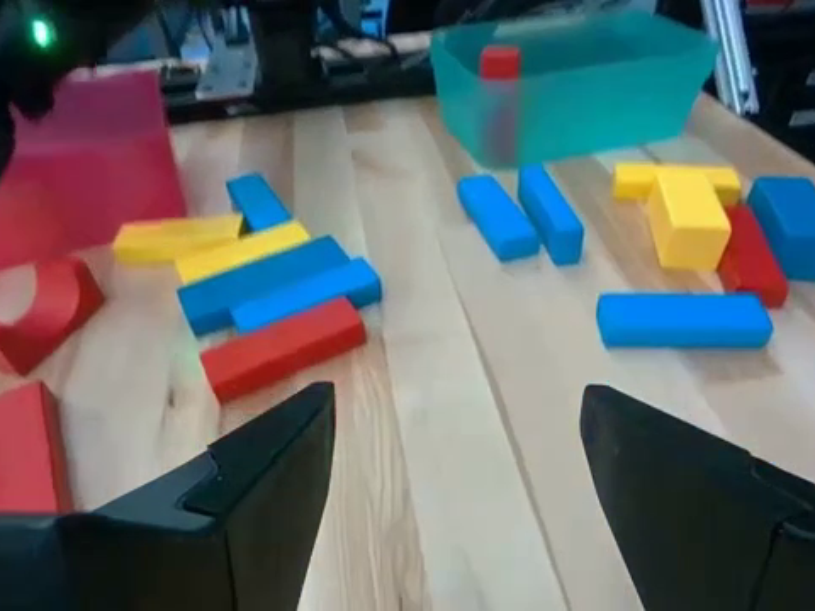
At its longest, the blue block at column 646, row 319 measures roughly 77 mm.
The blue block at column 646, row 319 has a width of 26 mm.
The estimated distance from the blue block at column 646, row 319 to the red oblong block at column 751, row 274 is 69 mm.
